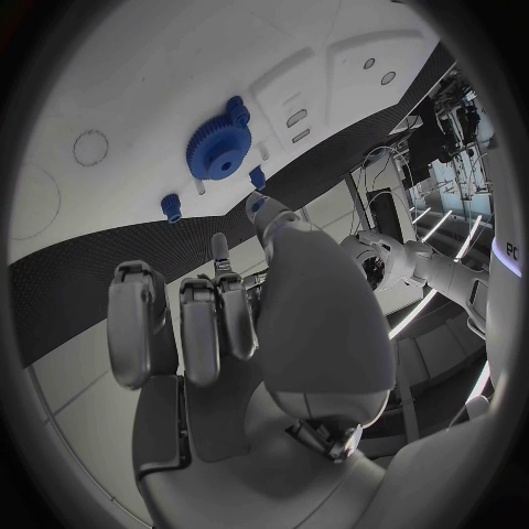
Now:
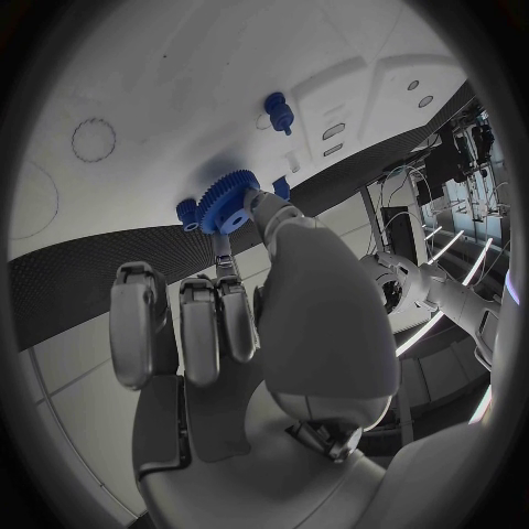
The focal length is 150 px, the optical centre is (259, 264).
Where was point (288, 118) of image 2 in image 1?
[245, 116]
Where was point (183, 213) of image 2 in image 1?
[167, 207]
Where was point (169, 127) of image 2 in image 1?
[150, 133]
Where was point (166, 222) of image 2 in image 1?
[154, 217]
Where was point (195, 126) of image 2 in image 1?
[171, 129]
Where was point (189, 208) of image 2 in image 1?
[172, 202]
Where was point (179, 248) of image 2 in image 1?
[167, 246]
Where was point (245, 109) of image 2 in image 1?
[211, 111]
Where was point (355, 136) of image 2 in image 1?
[322, 121]
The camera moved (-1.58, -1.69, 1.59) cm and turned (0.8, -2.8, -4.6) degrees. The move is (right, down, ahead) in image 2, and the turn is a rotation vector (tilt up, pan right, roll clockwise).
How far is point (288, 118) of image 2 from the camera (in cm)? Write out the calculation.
Same point in image 1: (245, 116)
Lens distortion: too large to triangulate
Depth by eye ≈ 7.5 cm
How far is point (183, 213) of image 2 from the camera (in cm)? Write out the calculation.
Same point in image 1: (167, 207)
Lens distortion: too large to triangulate
Depth by eye ≈ 13.9 cm
